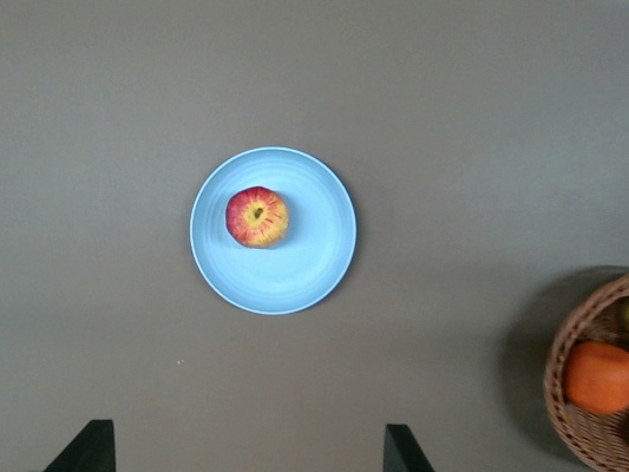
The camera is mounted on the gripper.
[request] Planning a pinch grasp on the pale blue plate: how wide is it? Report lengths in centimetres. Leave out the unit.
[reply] 20.0
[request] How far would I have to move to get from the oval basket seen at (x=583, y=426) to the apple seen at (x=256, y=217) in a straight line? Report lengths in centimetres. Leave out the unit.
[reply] 44.5
